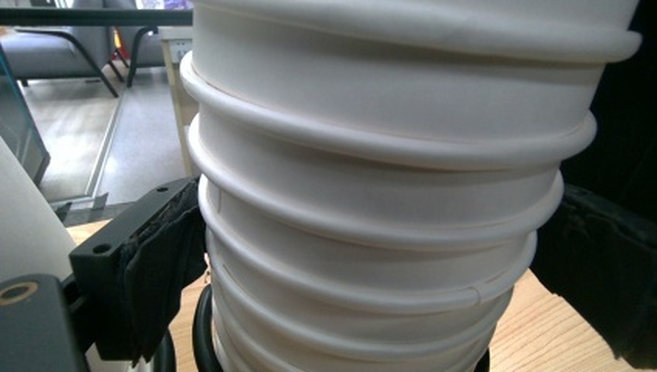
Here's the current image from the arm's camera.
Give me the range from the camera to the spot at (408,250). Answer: 5.1 cm
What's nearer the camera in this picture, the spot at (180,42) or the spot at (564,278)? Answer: the spot at (564,278)
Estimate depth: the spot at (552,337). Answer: 26.3 cm
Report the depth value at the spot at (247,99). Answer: 4.7 cm
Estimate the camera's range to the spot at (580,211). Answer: 7.5 cm
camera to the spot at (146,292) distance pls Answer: 6.7 cm
